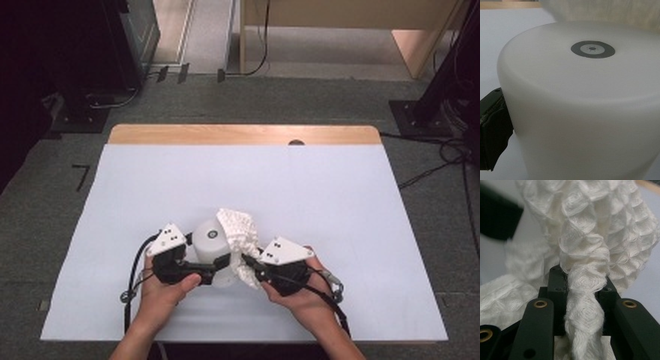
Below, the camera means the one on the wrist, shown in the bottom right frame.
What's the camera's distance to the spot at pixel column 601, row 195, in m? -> 0.083 metres
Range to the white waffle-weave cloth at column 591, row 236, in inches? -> 3.3 inches
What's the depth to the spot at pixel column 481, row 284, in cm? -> 18.2 centimetres
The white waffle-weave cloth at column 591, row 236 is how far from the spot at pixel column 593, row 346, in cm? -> 5.2 centimetres
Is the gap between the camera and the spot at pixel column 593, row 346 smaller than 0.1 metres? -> yes
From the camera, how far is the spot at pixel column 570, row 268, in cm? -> 9.0 centimetres
